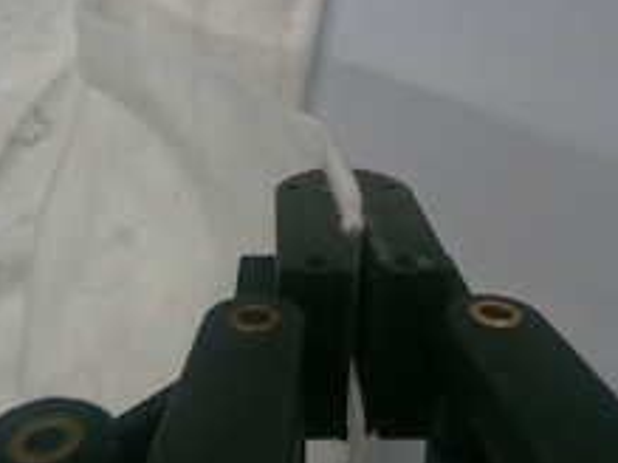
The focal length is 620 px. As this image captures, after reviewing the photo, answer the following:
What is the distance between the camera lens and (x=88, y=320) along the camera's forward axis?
0.545ft

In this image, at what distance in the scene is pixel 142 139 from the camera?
181 mm

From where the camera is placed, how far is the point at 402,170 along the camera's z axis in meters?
0.157

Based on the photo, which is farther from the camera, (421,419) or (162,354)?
(162,354)

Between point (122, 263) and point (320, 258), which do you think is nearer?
point (320, 258)

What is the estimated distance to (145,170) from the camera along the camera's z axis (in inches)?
7.01

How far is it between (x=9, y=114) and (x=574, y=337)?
6.92 inches

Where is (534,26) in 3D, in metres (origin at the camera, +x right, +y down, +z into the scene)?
(0.058, -0.053, 0.159)

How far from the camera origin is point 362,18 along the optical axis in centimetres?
17.5

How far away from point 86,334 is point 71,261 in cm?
2.2

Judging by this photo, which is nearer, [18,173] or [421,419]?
[421,419]

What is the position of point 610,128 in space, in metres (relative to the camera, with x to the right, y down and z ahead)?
(0.071, -0.024, 0.146)

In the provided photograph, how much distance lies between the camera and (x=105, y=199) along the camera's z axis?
7.03 inches

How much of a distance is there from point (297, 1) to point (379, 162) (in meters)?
0.059

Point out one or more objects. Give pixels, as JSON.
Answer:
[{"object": "sleeve", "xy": [176, 111]}]

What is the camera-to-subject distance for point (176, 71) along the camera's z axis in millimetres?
162

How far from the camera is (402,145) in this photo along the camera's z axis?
0.522 ft

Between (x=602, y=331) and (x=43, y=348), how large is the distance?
0.461 feet
